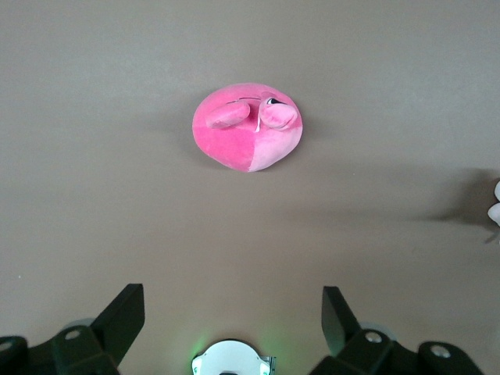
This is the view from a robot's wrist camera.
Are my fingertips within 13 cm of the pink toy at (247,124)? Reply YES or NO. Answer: NO
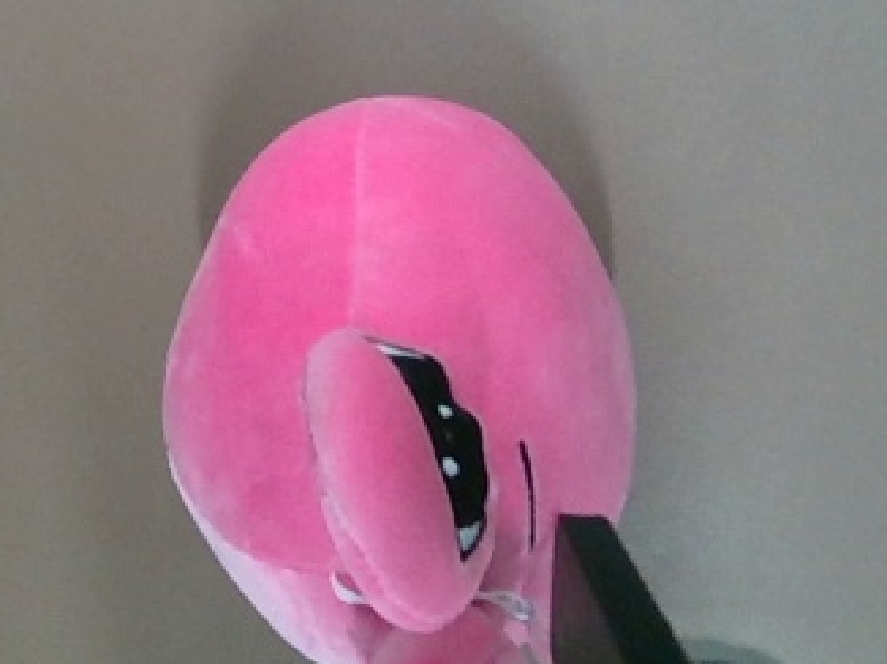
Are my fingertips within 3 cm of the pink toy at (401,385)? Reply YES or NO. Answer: NO
